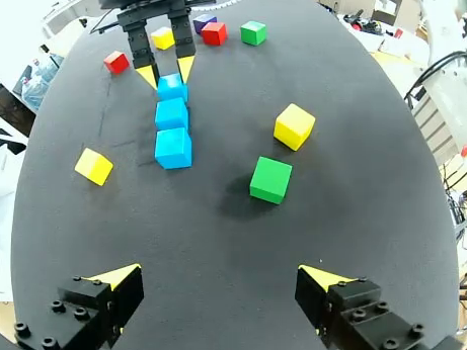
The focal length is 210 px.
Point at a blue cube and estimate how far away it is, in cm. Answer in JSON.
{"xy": [173, 148], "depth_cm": 19.8}
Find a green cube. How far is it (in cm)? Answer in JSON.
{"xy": [270, 178], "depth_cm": 17.6}
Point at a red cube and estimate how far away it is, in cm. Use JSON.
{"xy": [214, 33], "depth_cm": 26.7}
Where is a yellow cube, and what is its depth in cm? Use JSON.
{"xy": [295, 124], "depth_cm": 18.8}
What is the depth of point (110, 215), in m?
0.22
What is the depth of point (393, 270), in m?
0.15
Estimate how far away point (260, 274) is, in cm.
17.8
